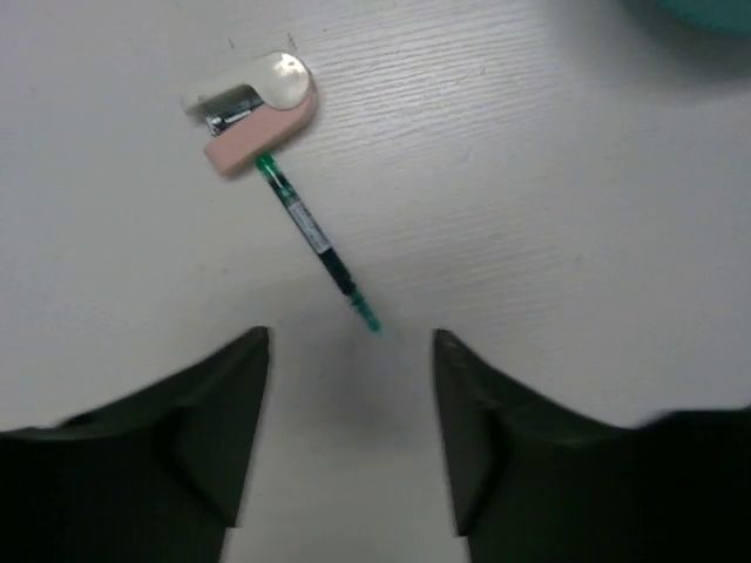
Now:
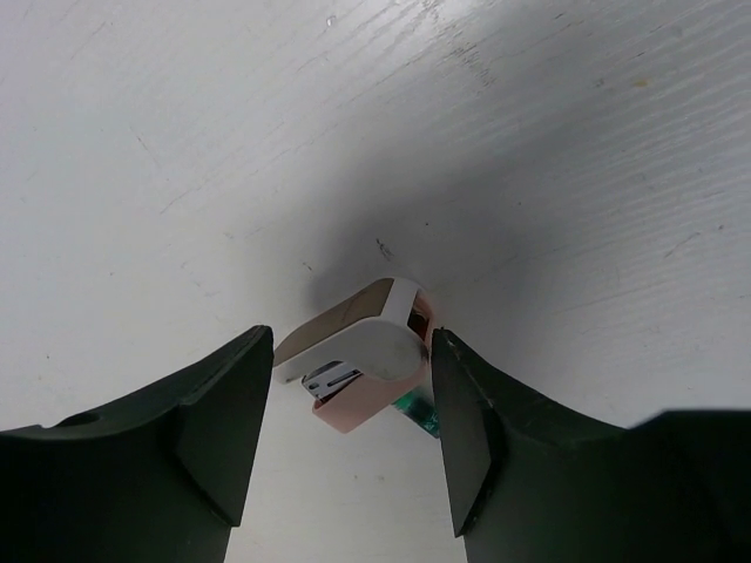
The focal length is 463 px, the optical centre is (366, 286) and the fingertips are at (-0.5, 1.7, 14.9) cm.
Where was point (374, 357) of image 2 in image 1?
[276, 83]
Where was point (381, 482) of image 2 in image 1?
[224, 273]
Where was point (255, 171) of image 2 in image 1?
out of view
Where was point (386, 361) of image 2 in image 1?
[282, 88]
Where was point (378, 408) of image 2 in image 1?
[259, 145]
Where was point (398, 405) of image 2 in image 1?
[264, 171]
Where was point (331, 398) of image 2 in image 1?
[225, 129]
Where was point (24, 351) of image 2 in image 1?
out of view
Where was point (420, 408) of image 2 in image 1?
[278, 180]
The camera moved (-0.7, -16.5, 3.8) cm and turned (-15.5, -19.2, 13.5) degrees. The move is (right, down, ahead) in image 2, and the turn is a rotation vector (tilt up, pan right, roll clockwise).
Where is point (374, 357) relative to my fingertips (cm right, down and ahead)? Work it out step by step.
Match in image 1: (276, 83)
Lens distortion: small
Corrected for the turn = (276, 83) rotated by (15.5, 19.2, -13.5) degrees = (363, -68)
Shift in y = -68 - 357 = -425 px
Pixels from centre = -68 - 286 = -354 px
Depth = (focal length * move down - pixels from centre * move ahead) / shift = (463 * (-16.5) - (-354) * 3.8) / (-425) = (-7639.5 - (-1345.2)) / (-425) = -6294.3 / (-425) = 14.8 cm
Right of the camera = (x - centre x) * depth / focal length = (374 - 366) * 14.8 / 463 = 0.3 cm
Down from the camera = (y - centre y) * depth / focal length = (357 - 286) * 14.8 / 463 = 2.3 cm
From the fingertips = (right, down, depth) - fingertips = (0.3, 2.3, 14.8) - (-0.5, 1.7, 14.9) = (0.8, 0.6, -0.1) cm
If I closed now, would that point be between the fingertips? yes
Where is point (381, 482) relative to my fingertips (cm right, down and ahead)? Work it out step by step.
Match in image 1: (224, 273)
Lens distortion: small
Corrected for the turn = (224, 273) rotated by (15.5, 19.2, -13.5) degrees = (367, 163)
Shift in y = 163 - 482 = -319 px
Pixels from centre = 163 - 286 = -123 px
Depth = (focal length * move down - pixels from centre * move ahead) / shift = (463 * (-16.5) - (-123) * 3.8) / (-319) = (-7639.5 - (-467.4)) / (-319) = -7172.1 / (-319) = 22.5 cm
Right of the camera = (x - centre x) * depth / focal length = (381 - 366) * 22.5 / 463 = 0.7 cm
Down from the camera = (y - centre y) * depth / focal length = (482 - 286) * 22.5 / 463 = 9.5 cm
From the fingertips = (right, down, depth) - fingertips = (0.7, 9.5, 22.5) - (-0.5, 1.7, 14.9) = (1.2, 7.8, 7.6) cm
If I closed now, would that point be between the fingertips? no
